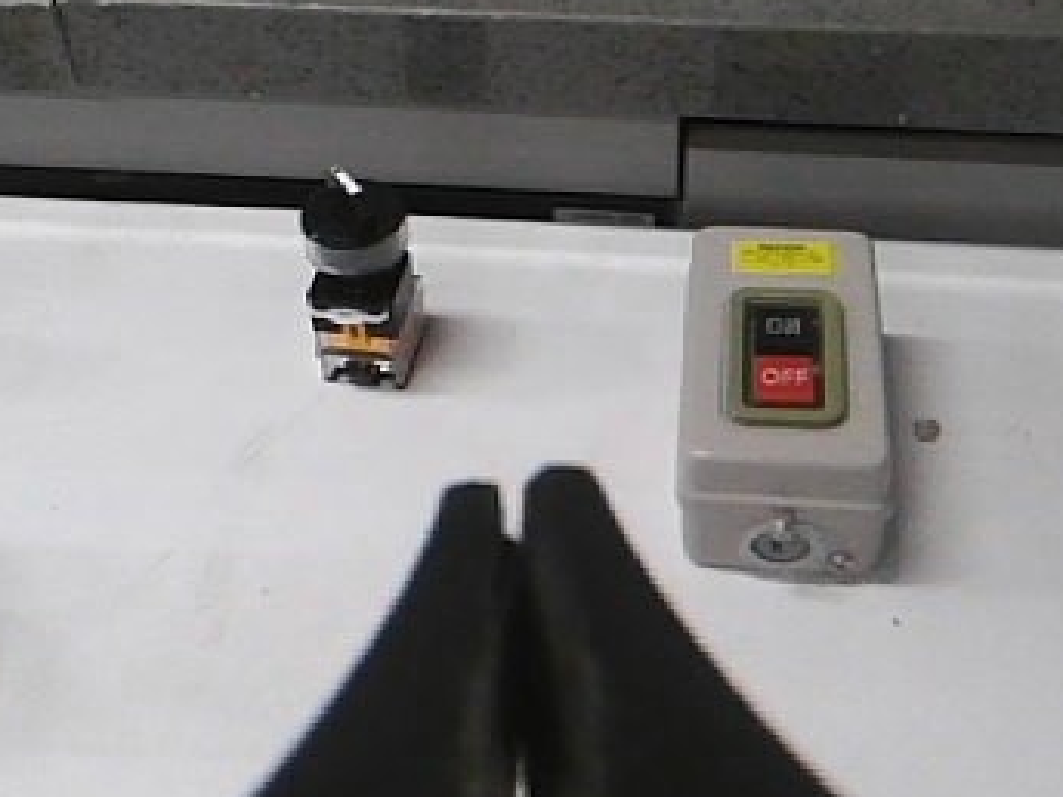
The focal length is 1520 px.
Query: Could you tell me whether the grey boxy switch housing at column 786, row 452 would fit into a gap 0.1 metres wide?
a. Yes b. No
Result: a
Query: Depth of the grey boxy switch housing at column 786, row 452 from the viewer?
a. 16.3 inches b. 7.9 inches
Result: a
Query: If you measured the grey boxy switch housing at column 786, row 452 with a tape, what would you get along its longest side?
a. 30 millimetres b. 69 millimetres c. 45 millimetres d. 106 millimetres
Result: d
